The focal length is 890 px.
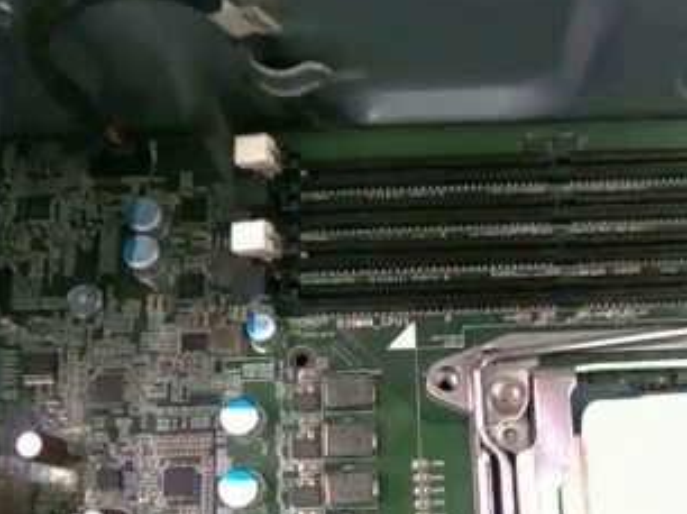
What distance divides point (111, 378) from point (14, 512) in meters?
0.034

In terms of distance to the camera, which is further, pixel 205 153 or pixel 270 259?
pixel 205 153

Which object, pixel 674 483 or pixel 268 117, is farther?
pixel 268 117

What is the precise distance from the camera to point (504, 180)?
0.686ft

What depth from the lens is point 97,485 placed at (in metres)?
0.193

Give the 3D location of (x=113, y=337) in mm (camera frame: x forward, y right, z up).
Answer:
(204, -52, -18)

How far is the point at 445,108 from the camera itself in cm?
21.7

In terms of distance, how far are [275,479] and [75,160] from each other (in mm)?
91

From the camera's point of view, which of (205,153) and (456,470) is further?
(205,153)

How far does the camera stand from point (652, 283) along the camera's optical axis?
19.8cm

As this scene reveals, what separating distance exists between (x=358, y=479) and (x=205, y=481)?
34 mm

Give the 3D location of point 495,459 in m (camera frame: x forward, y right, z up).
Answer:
(0.187, 0.032, -0.043)

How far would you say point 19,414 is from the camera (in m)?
0.200

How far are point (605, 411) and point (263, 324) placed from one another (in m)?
0.076

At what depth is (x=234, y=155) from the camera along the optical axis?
0.199 meters

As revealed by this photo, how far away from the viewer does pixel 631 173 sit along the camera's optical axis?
207mm

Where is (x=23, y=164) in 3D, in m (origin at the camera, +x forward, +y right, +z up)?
(0.220, -0.076, 0.022)

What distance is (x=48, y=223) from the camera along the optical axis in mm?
214

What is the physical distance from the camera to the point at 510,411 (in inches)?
7.41

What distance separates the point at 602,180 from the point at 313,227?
0.226 feet

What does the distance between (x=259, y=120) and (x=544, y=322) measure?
0.082m
